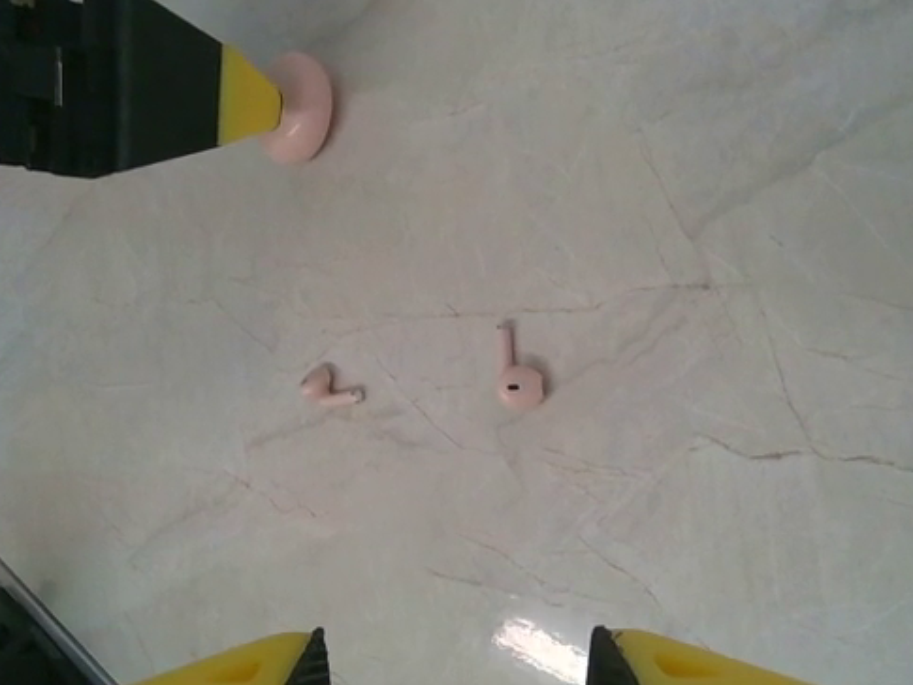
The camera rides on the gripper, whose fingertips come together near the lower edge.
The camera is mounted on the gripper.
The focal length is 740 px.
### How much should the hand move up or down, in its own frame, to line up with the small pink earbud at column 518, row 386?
39 millimetres down.

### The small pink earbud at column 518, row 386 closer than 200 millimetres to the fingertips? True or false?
True.

